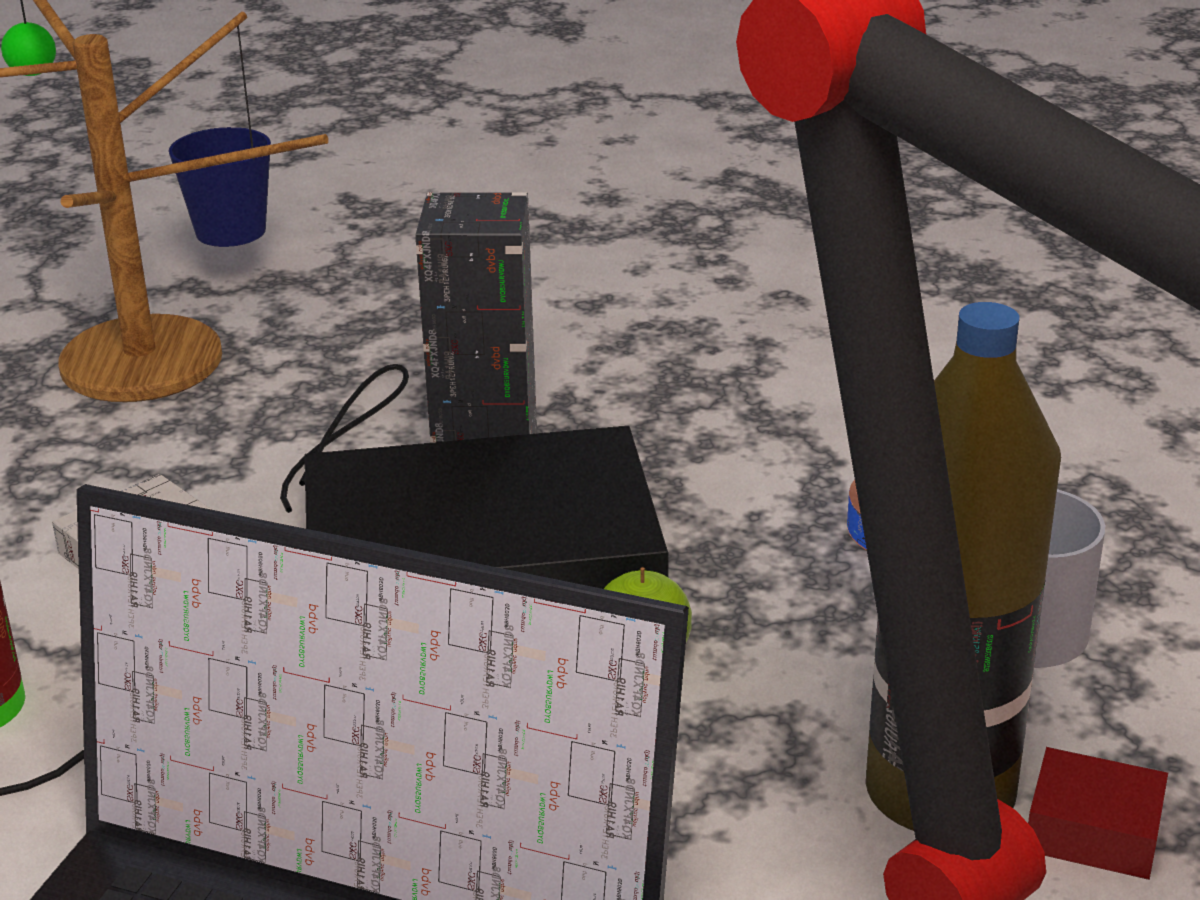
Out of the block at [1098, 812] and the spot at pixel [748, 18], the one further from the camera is the block at [1098, 812].
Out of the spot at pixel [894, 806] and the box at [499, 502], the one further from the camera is the box at [499, 502].
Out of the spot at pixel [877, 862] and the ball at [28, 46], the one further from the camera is the ball at [28, 46].
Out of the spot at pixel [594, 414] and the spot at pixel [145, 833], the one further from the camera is the spot at pixel [594, 414].
